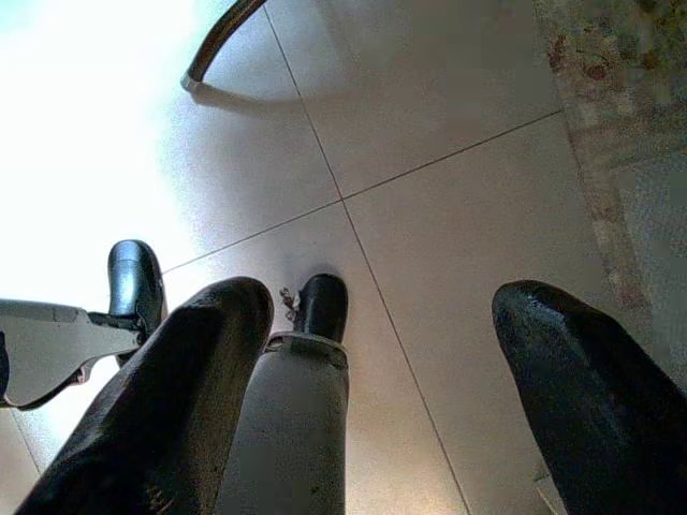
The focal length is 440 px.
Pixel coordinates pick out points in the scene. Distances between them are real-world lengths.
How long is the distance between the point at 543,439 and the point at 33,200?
2.429ft

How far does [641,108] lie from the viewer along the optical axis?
0.60m

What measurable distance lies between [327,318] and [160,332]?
0.52 metres

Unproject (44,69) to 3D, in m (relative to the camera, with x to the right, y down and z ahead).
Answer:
(-0.422, -0.253, 0.608)

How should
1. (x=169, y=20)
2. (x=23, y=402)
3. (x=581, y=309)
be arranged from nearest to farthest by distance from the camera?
1. (x=581, y=309)
2. (x=23, y=402)
3. (x=169, y=20)

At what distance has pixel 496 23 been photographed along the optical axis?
59.7cm

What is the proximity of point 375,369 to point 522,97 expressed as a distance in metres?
0.44

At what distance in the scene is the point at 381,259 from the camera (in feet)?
2.04

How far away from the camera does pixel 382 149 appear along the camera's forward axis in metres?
0.61

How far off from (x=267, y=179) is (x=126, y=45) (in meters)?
0.27

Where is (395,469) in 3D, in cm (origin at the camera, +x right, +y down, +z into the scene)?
(7.9, 33.6, 65.3)

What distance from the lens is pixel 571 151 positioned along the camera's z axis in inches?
24.10

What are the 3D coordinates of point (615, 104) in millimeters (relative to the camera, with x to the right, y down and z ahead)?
(382, -203, 606)

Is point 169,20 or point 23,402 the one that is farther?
point 169,20

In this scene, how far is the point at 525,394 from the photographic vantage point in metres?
0.09

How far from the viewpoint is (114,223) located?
2.052 feet

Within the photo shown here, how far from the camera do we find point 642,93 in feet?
1.98

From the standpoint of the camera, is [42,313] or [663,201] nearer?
[42,313]

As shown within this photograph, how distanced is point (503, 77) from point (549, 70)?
64mm

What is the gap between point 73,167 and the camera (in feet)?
2.03

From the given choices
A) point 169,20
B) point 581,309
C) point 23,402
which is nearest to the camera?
point 581,309

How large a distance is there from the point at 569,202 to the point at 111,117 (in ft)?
2.18
